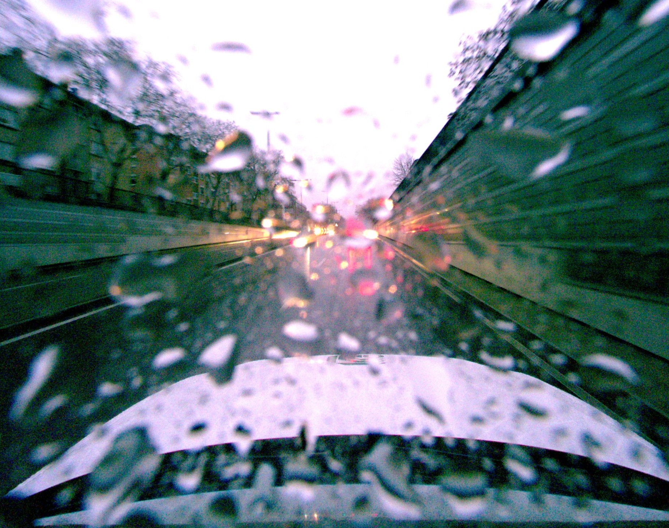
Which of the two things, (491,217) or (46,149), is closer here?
(491,217)

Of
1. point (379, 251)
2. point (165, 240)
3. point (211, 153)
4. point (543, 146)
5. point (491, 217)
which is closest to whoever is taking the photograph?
point (543, 146)

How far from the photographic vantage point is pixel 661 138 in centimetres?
299

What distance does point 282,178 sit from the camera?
229 ft

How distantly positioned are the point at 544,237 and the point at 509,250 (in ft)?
3.88

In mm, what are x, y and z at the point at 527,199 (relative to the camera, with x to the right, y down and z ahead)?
(3214, -1062, 5577)

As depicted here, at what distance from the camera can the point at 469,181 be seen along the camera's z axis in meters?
8.19

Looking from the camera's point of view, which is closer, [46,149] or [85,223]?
[85,223]

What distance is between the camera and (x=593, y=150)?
3.91m

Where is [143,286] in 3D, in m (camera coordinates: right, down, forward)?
(-4.33, 0.45, 8.37)

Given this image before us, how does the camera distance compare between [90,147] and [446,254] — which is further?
[90,147]

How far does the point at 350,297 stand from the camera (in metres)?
7.10

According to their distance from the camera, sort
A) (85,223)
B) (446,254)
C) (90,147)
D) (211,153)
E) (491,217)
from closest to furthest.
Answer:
1. (491,217)
2. (446,254)
3. (85,223)
4. (90,147)
5. (211,153)

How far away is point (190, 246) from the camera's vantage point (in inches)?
1196

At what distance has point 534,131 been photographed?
508cm

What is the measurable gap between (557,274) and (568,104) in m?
2.28

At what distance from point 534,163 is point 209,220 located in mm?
32116

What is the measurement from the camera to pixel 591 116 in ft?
12.5

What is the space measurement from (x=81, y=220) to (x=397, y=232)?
1791 cm

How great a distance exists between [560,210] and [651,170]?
5.09 feet

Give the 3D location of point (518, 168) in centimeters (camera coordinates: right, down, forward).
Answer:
(322, -165, 583)

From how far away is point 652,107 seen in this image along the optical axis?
2983 millimetres

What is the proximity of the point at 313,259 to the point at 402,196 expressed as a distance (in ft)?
81.9
